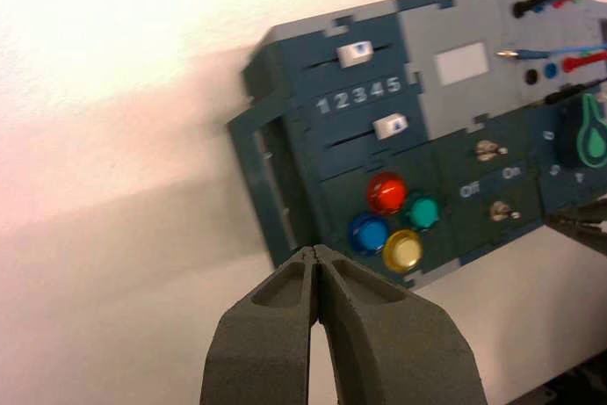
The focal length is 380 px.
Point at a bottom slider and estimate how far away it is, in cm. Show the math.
Pixel: (390, 126)
Opposite edges: (375, 131), (406, 119)
Size in the image = √((406 - 375)² + (131 - 119)²) = 33 px
Actual size ≈ 2.3 cm
Depth = focal length × actual size / size in the image = 380 × 2.3 / 33 = 26.5 cm
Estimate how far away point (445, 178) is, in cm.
30.1
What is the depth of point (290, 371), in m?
0.069
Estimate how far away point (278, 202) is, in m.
0.258
